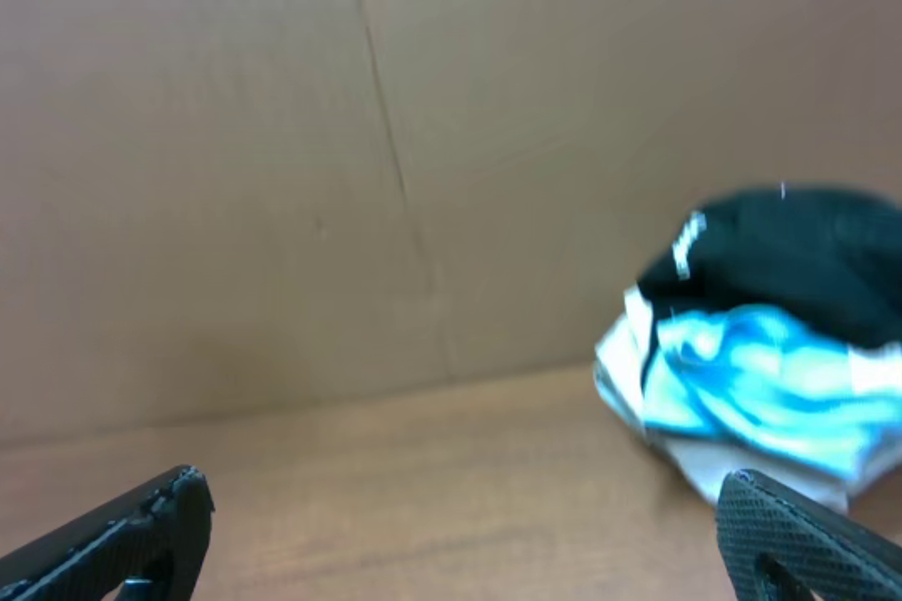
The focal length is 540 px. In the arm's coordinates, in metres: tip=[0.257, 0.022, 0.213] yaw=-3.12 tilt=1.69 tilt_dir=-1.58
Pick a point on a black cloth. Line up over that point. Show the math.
Black cloth: at (877, 269)
Going straight down, the gripper lands: below the picture
Gap right in the picture ≈ 0.232 m
Gap up in the picture ≈ 0.228 m
Picture right, in the arm's axes = (cos(yaw), sin(yaw)) = (cos(-3.12), sin(-3.12)) = (-1.000, -0.022)
Picture up, in the arm's axes = (-sin(yaw), cos(yaw)) = (0.022, -1.000)
Move = gap right × picture right + gap up × picture up = 0.232 × (-1.000, -0.022) + 0.228 × (0.022, -1.000) = (-0.227, -0.233) m
Target = tip + move = (0.257, 0.022) + (-0.227, -0.233) = (0.030, -0.211) m
Distance to move = √((-0.227)² + (-0.233)²) = 0.325 m
Lined up before moving (within 0.02 m)? 0.325 ≥ 0.02, so no
